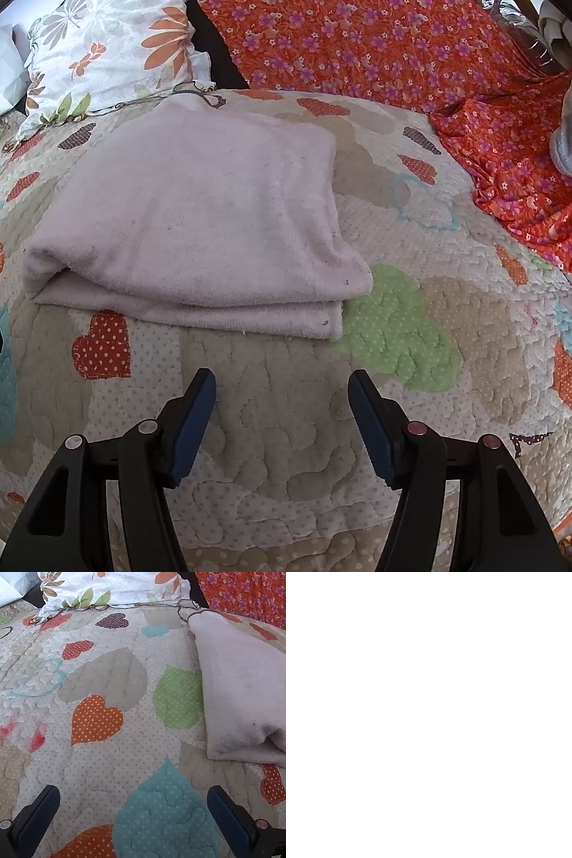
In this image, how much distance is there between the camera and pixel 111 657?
0.243 m

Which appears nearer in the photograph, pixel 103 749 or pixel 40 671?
pixel 103 749

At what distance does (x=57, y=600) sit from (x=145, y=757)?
477 mm

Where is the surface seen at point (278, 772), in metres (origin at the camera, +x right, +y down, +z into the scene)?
(0.139, 0.053, 0.130)

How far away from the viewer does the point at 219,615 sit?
266 mm

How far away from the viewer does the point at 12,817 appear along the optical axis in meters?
0.096

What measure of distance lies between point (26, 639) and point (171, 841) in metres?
0.443

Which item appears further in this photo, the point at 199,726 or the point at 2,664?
the point at 2,664

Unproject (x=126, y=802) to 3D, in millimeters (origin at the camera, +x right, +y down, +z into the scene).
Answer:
(-12, 65, 118)

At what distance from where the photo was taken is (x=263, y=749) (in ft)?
0.422

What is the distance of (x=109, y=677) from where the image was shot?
212 mm

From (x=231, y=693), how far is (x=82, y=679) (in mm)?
176

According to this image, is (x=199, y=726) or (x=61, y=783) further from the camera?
(x=199, y=726)

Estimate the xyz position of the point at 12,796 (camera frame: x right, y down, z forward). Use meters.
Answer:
(-0.116, 0.069, 0.109)

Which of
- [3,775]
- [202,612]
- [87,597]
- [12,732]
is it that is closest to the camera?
[3,775]

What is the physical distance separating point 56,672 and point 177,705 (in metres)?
0.177

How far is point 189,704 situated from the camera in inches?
7.08

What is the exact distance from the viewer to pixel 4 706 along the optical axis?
0.181m

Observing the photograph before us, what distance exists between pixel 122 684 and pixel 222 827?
0.574 feet

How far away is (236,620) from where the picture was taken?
37.5 cm

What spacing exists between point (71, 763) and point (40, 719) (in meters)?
0.072

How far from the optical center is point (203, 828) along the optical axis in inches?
4.06

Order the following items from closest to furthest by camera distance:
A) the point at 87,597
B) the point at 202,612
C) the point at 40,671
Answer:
the point at 40,671 → the point at 202,612 → the point at 87,597
